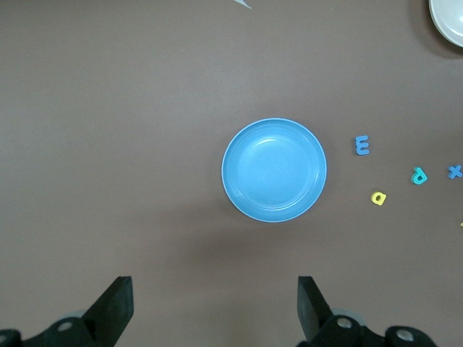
* **the blue plate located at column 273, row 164 left/right from fingers:** 8.7 cm to the right
